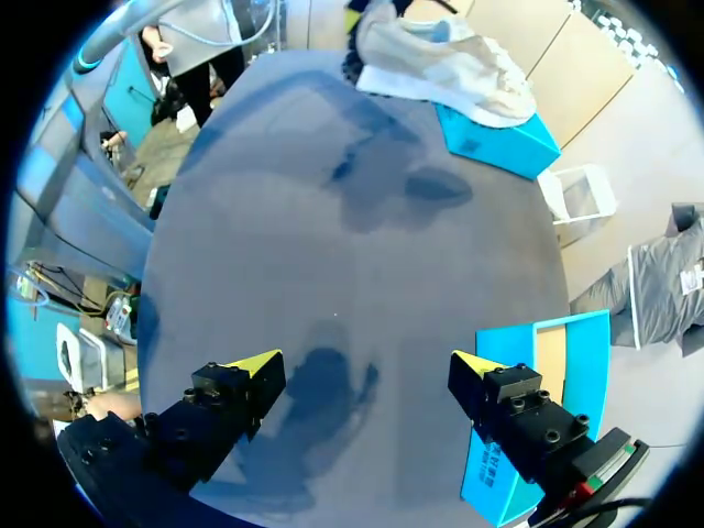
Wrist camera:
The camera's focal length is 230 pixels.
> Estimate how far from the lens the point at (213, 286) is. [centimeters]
Approximately 32.4 cm
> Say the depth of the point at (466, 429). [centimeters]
Approximately 31.8 cm
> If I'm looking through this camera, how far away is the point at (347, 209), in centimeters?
Approximately 39.6 cm
